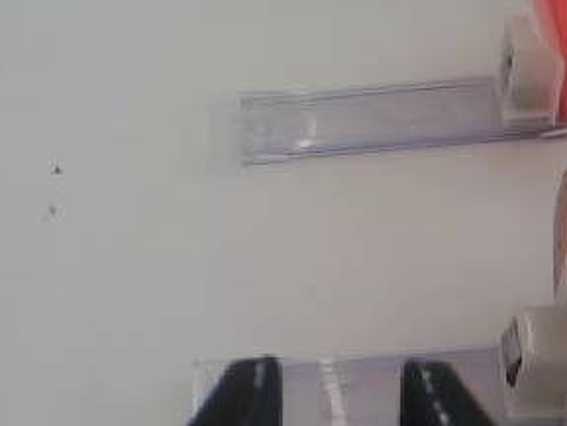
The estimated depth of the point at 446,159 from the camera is thirty-seven centimetres.
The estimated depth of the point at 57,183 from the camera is thirty-eight centimetres.
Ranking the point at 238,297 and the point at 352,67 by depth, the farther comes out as the point at 352,67.
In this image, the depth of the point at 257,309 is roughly thirty-four centimetres.
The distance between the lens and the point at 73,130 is thirty-nine centimetres.
